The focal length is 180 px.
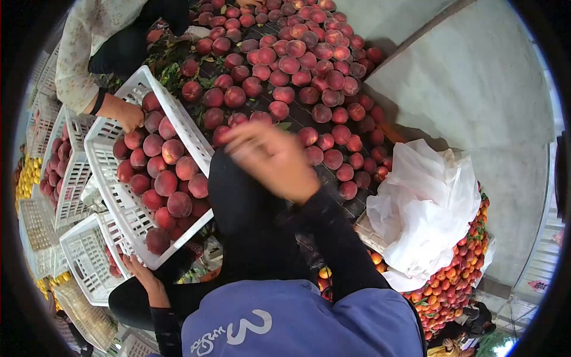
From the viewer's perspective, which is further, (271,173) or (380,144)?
(380,144)

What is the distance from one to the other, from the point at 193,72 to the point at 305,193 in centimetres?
76.5

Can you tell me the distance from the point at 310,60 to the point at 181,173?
0.621 meters

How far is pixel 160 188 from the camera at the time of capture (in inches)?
17.20

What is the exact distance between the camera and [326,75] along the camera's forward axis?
63.1 cm

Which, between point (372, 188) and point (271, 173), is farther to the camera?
point (372, 188)

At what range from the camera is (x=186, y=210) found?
467 millimetres

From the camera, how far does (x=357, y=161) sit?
0.732 m

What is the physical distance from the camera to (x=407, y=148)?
1.823 feet

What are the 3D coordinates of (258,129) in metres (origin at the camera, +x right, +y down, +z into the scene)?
(-0.040, -0.057, 0.217)

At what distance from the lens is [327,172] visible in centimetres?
77.4

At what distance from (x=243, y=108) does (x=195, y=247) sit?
582 mm

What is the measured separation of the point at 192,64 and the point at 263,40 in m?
0.337

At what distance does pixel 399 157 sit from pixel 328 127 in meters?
0.343

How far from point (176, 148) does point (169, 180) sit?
0.100 m

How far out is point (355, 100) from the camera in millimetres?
722

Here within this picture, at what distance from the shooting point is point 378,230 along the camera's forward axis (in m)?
0.572

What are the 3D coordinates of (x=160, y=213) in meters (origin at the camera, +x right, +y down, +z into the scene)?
(-0.401, 0.112, 0.450)

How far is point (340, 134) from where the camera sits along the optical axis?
71.2 cm

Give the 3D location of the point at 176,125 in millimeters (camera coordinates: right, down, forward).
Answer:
(-277, -125, 365)
